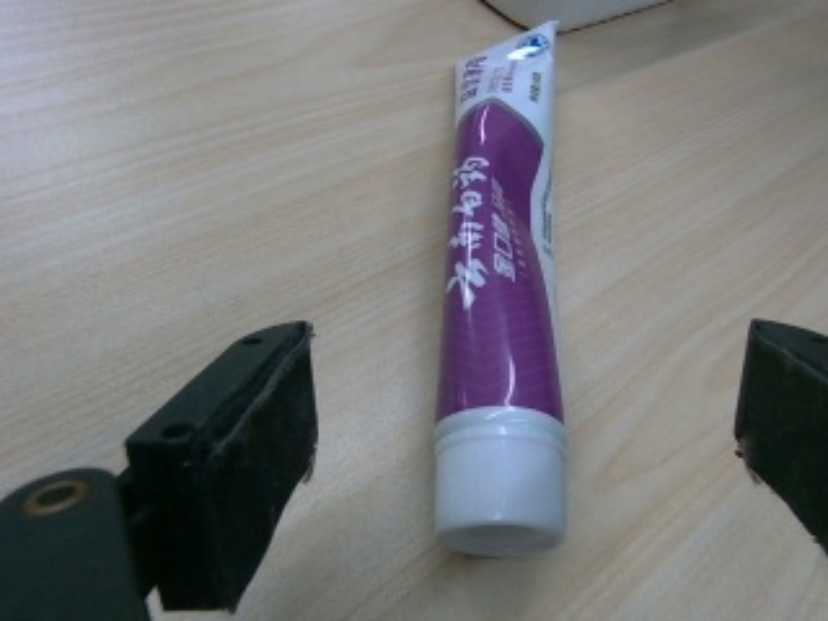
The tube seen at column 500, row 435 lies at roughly 11.5 centimetres from the camera.
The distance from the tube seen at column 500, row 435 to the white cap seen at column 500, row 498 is 1.2 centimetres.
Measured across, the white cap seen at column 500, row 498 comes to 2.6 centimetres.
